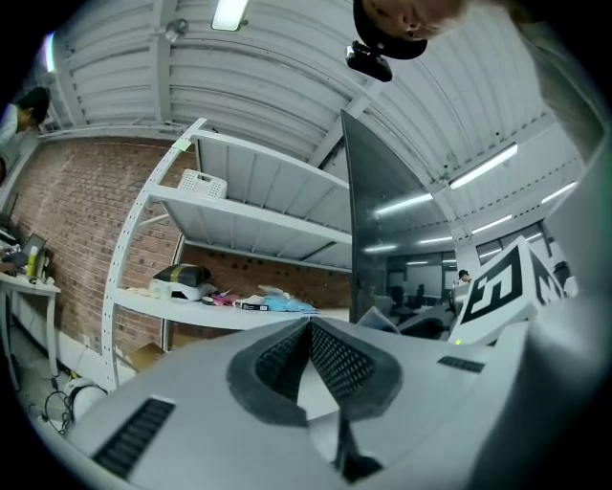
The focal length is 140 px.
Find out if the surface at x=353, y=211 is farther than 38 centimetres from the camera No
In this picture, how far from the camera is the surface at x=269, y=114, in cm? 125.1 centimetres
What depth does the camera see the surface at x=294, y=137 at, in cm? 153.1 centimetres
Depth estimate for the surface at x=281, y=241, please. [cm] 89.9 centimetres
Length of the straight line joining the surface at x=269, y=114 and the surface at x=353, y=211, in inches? 71.2 inches
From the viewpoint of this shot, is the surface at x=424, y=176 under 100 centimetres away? No
